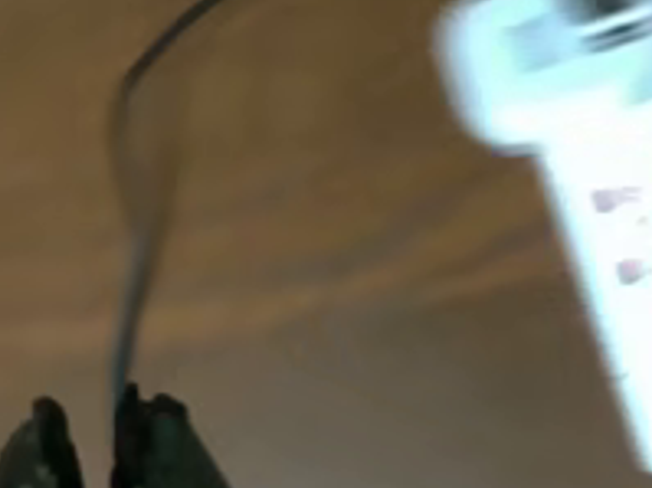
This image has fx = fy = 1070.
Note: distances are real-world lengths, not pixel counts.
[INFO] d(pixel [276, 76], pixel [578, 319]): 5 inches.
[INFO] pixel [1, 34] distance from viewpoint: 17 inches.
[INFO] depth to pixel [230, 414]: 16 inches.
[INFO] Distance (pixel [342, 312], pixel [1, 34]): 7 inches.
